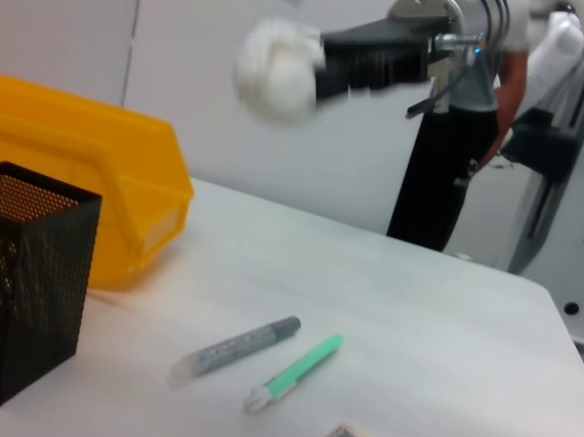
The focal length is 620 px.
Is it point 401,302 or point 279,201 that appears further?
point 279,201

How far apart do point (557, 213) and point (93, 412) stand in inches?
72.01

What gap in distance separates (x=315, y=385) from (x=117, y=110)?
0.996 feet

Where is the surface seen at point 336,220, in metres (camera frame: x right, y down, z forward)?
(0.062, 0.003, 0.872)

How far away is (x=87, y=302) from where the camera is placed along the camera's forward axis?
1.540 feet

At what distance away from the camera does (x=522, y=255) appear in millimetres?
1989

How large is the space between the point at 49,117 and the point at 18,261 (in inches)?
11.58

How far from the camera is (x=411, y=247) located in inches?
31.45

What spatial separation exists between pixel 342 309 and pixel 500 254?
173.5 centimetres

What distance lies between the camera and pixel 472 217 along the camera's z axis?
231.7 cm

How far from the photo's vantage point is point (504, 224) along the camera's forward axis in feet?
7.301

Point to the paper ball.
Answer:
(277, 58)

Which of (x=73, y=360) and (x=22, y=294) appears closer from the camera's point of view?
(x=22, y=294)

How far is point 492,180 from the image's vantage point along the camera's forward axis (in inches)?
88.31

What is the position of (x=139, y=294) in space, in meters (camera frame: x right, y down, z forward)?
(-0.123, 0.061, 0.501)

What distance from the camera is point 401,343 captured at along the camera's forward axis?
1.755 ft

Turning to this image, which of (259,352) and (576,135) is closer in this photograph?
(259,352)

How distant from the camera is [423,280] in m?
0.696
